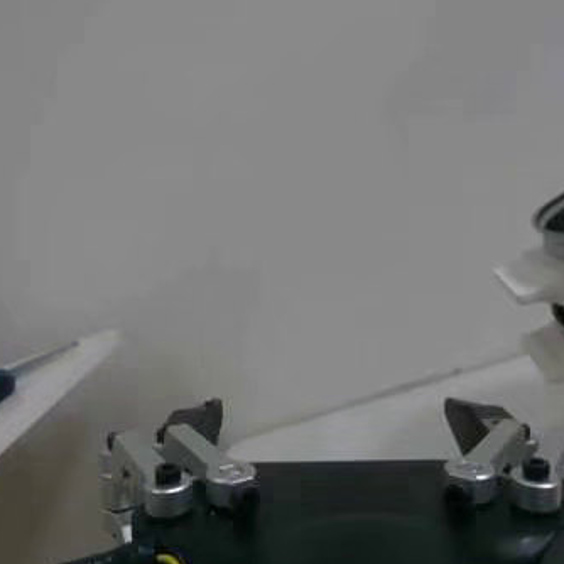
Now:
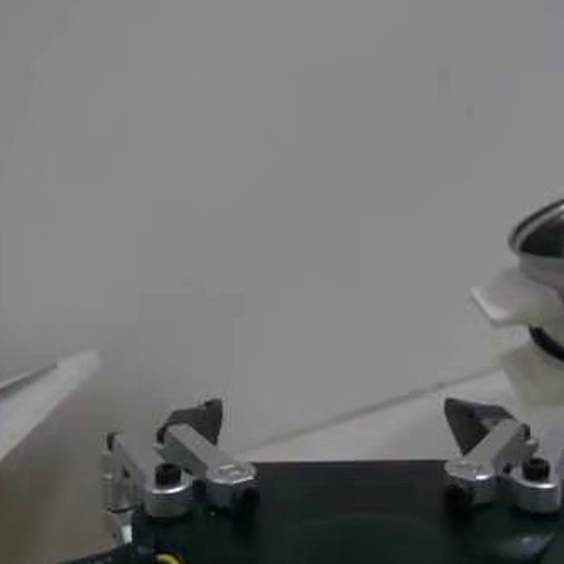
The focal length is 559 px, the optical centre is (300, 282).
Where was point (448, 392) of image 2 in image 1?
[464, 379]
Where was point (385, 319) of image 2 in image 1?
[403, 304]
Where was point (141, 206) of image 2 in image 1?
[161, 188]
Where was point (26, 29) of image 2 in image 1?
[50, 10]
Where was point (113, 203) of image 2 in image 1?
[134, 184]
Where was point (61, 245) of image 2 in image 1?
[82, 226]
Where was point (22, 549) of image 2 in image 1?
[40, 525]
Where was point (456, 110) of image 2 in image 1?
[478, 94]
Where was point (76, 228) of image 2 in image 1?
[97, 209]
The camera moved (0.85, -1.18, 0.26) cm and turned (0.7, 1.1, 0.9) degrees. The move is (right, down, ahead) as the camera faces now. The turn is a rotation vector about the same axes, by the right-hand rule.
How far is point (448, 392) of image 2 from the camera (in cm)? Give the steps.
Match in image 1: (464, 379)
Lens distortion: small
Corrected for the turn = (464, 379) rotated by (-0.7, -1.1, -0.9) degrees = (454, 383)
Shift in y = 383 − 392 = -9 px, too small to triangulate
Depth ≈ 70.3 cm
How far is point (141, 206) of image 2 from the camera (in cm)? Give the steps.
Match in image 1: (161, 188)
Lens distortion: small
Corrected for the turn = (161, 188) rotated by (-0.7, -1.1, -0.9) degrees = (148, 197)
Shift in y = 197 − 206 = -9 px, too small to triangulate
Depth ≈ 69.5 cm
